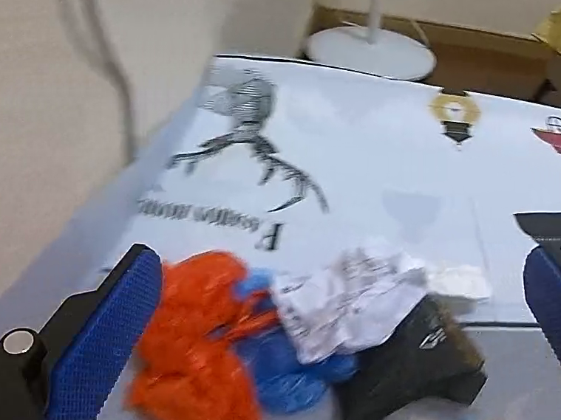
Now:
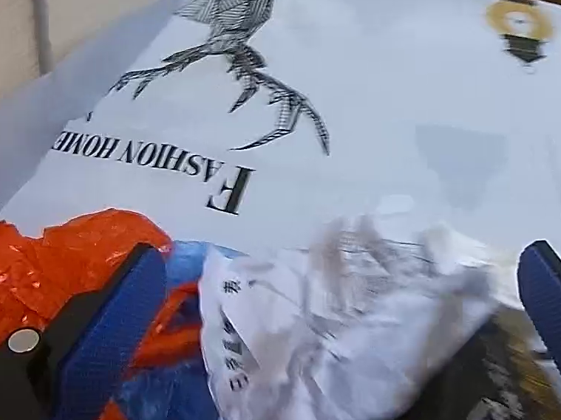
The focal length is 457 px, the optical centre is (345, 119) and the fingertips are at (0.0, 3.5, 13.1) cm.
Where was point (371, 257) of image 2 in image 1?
[365, 266]
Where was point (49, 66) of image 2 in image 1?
[136, 154]
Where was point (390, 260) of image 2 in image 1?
[374, 268]
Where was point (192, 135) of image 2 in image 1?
[238, 202]
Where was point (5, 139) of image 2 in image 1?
[114, 206]
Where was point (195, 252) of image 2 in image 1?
[259, 274]
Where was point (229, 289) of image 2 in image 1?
[285, 291]
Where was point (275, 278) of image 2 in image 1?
[314, 281]
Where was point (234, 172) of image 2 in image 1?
[271, 226]
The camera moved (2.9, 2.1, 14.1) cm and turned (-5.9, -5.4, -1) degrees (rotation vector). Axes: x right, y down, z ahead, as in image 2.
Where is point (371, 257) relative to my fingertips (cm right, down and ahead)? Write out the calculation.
Match in image 1: (365, 266)
Lens distortion: too large to triangulate
Depth ≈ 13.9 cm
Right of the camera ≈ 0.8 cm
Down from the camera ≈ 4.4 cm
From the fingertips = (right, down, depth) − fingertips = (0.8, 4.4, 13.9) − (0.0, 3.5, 13.1) = (0.8, 0.9, 0.8) cm
Is that point where the fingertips would close? maybe
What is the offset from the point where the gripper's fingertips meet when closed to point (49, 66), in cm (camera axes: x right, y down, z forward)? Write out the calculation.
Match in image 1: (136, 154)
Lens distortion: too large to triangulate
Depth ≈ 22.2 cm
Right of the camera ≈ -17.2 cm
Down from the camera ≈ -3.1 cm
From the fingertips = (right, down, depth) − fingertips = (-17.2, -3.1, 22.2) − (0.0, 3.5, 13.1) = (-17.2, -6.6, 9.1) cm
Is that point where the fingertips would close? no
